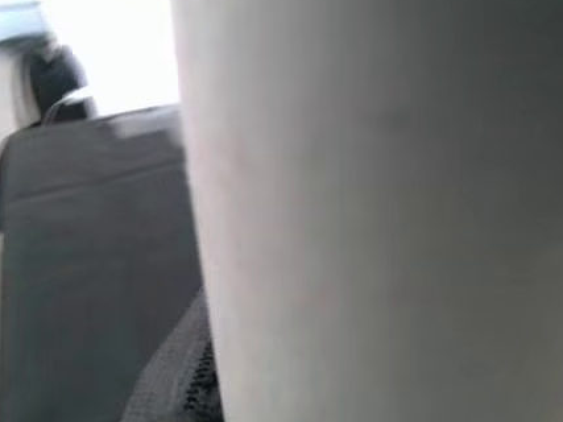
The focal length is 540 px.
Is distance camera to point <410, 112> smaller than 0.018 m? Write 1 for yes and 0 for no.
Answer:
0
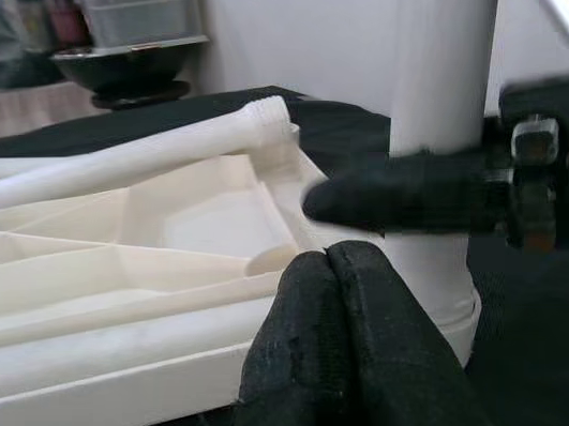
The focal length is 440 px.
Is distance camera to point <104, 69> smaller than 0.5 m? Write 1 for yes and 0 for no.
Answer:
0
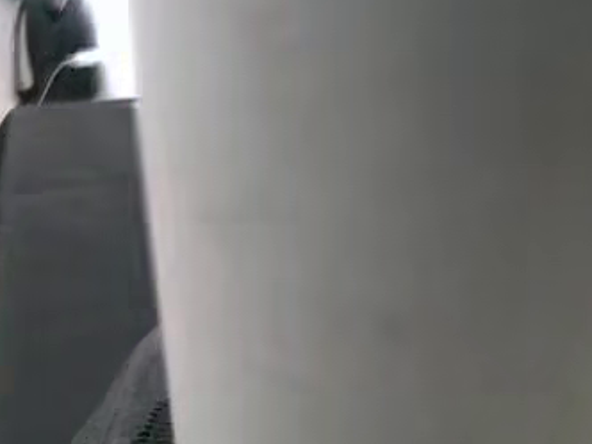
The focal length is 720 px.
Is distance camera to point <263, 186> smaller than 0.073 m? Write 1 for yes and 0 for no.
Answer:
1
